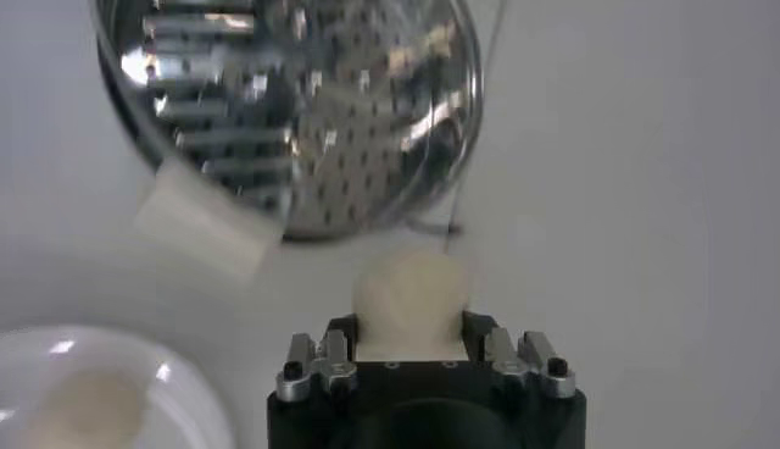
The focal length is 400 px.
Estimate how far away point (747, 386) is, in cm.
69.1
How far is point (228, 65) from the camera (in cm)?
32.2
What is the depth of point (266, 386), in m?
0.446
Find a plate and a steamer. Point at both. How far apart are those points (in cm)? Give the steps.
Plate: pixel (183, 392), depth ≈ 38.4 cm
Steamer: pixel (293, 111), depth ≈ 34.8 cm
Offset across the image ≈ 28.3 cm
Depth offset = 38.4 - 34.8 = 3.6 cm
Total distance = √(offset across the image² + depth offset²) = √(28.3² + 3.6²) = 28.5 cm
